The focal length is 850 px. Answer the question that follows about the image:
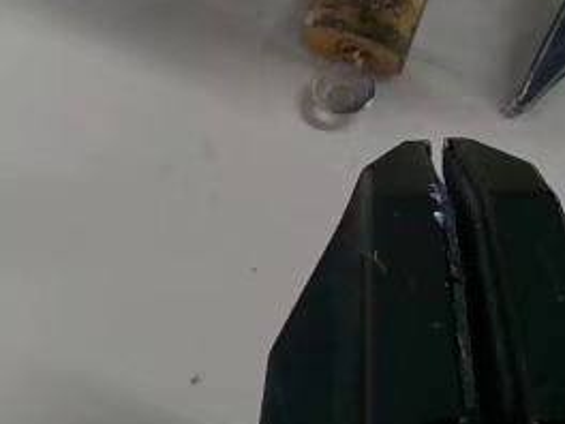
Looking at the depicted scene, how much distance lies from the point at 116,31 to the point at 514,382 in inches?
4.96

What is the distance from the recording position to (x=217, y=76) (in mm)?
165

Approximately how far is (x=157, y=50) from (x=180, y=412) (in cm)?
7.2

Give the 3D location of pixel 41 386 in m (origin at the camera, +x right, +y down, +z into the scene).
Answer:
(-0.035, 0.025, 0.131)

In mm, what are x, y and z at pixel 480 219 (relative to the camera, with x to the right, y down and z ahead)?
(17, 1, 73)

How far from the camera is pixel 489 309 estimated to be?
0.067 metres

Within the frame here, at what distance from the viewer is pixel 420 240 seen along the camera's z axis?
7.2cm

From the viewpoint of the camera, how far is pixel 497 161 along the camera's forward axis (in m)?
0.085

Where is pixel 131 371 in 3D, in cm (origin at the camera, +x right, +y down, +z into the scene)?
(-2.2, 2.3, 13.3)

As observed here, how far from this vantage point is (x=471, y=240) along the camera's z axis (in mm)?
73

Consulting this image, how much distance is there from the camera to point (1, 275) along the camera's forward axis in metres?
0.140

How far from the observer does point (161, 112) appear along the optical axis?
0.159 m

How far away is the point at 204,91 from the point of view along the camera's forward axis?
16.3cm

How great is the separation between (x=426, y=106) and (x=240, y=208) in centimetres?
4.3

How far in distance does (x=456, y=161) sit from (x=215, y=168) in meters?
0.075

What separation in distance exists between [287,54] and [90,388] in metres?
0.074

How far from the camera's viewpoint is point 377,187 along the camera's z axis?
80 millimetres

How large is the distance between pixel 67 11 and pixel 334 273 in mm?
116
